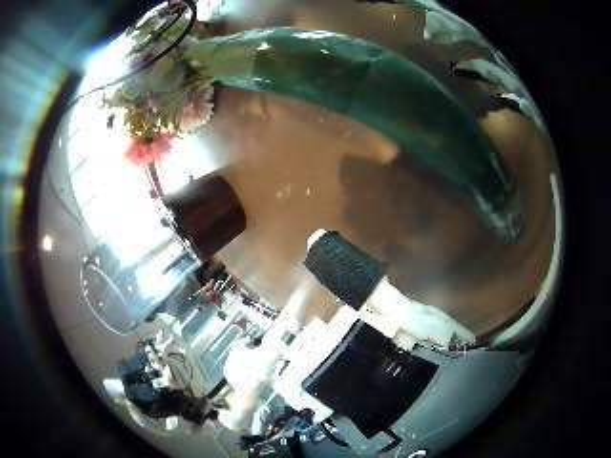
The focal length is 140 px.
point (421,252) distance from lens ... 0.098 metres
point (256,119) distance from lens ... 0.109 metres
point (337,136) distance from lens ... 0.088 metres
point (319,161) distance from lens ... 0.105 metres
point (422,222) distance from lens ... 0.086 metres
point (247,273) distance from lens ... 0.377 metres
